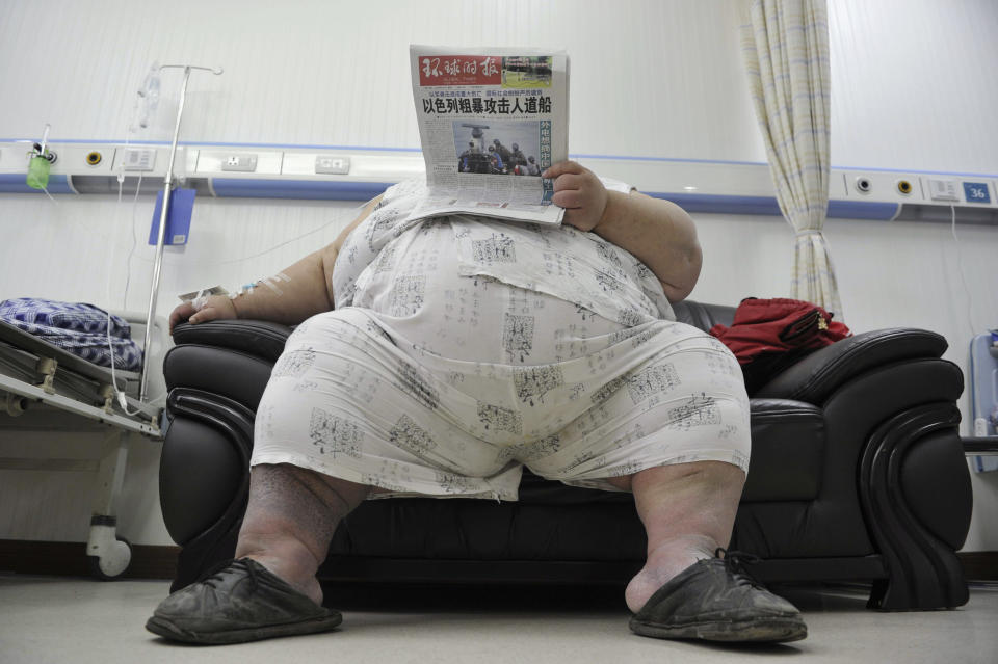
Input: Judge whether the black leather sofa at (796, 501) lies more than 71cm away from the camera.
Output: yes
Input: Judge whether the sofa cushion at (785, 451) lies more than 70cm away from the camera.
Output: yes
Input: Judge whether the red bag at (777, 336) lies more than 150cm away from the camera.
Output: yes
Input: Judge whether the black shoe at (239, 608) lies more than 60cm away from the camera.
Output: yes
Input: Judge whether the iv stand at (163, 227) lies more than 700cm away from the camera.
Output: no
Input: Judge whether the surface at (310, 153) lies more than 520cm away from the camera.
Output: no
